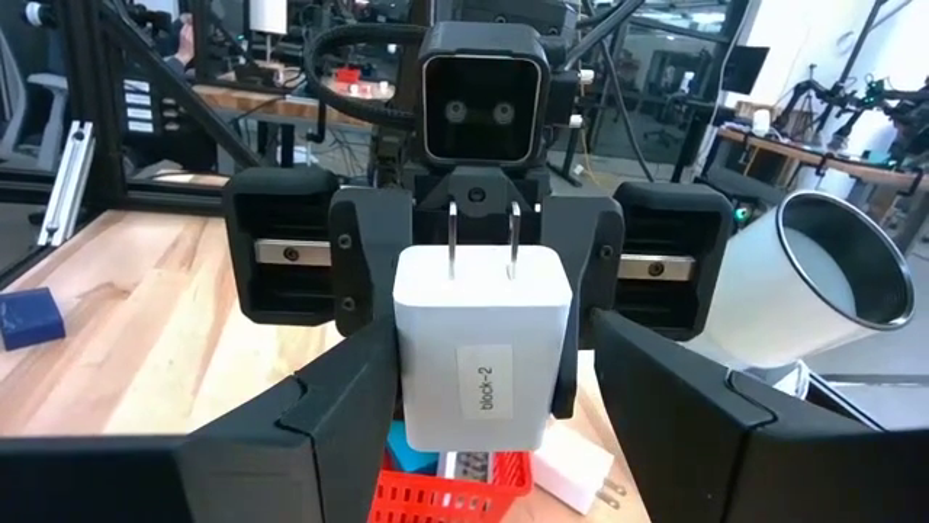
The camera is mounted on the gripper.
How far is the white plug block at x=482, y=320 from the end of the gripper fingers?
About 0.6 inches from the white plug block at x=482, y=320.

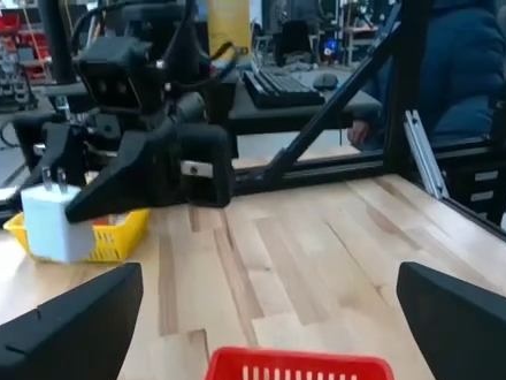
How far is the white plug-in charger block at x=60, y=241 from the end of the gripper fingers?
About 7.0 inches from the white plug-in charger block at x=60, y=241.

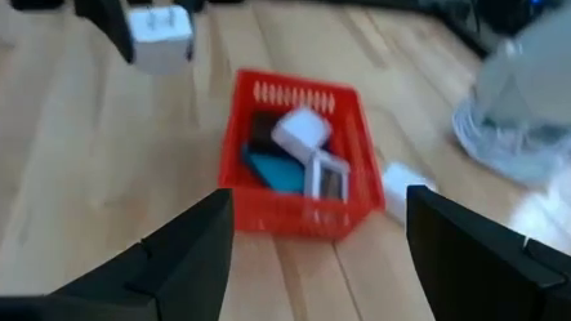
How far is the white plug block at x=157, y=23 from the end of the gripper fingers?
About 8.1 inches from the white plug block at x=157, y=23.

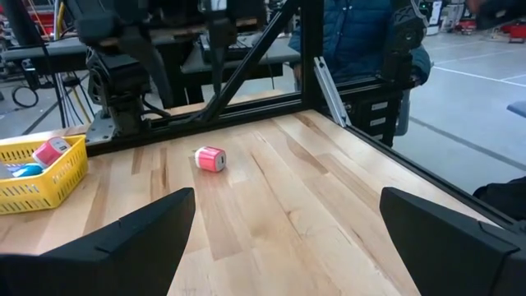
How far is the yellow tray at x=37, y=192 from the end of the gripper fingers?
About 13.8 inches from the yellow tray at x=37, y=192.

